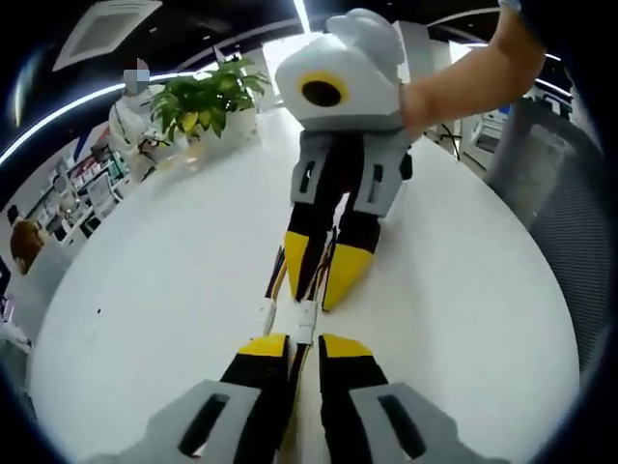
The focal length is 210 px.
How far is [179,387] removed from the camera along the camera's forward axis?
10.5 cm

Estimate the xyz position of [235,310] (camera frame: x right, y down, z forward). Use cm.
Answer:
(-5.7, 5.6, 15.2)

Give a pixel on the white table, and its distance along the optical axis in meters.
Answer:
(145,270), 0.220 meters

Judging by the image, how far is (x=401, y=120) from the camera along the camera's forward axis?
10.3 cm

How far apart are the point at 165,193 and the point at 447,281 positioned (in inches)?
23.73

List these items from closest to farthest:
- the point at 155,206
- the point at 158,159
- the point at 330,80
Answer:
the point at 330,80 < the point at 155,206 < the point at 158,159

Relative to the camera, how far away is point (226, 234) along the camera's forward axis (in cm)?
23.3

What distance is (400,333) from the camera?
11.3 cm

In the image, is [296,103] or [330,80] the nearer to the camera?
[330,80]

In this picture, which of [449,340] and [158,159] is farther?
[158,159]

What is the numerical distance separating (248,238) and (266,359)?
6.23 inches

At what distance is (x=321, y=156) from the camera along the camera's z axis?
141 millimetres

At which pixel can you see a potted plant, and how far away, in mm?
[203,101], 405 mm

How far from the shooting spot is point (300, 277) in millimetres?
142

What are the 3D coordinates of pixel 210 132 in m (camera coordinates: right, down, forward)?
(-0.275, -0.312, 0.482)

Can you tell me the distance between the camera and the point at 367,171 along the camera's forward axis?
12.4 centimetres

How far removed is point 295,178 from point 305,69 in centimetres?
8.3

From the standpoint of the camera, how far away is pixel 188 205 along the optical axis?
0.332 meters

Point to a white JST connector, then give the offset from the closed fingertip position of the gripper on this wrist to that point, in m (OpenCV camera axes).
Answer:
(305, 324), offset (0.003, 0.007, 0.010)

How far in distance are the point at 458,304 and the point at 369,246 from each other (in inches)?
3.37

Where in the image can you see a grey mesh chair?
[565, 222]
